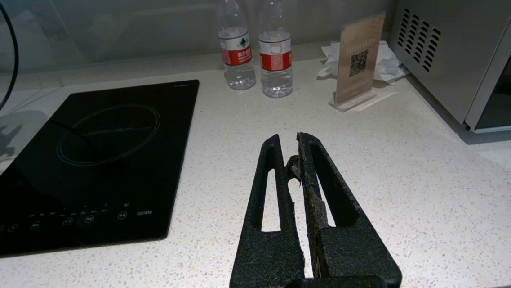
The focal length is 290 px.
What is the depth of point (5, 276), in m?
0.355
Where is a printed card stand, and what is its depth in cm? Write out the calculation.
Location: (359, 32)
Edge pixels: (352, 108), (361, 19)
Span in the image = sqrt((361 - 352)^2 + (108 - 19)^2) = 89 px
Real span: about 16.4 cm
Depth = focal length * real span / span in the image = 290 * 16.4 / 89 = 53.4 cm
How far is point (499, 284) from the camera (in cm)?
31.1
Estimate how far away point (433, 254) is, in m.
0.340
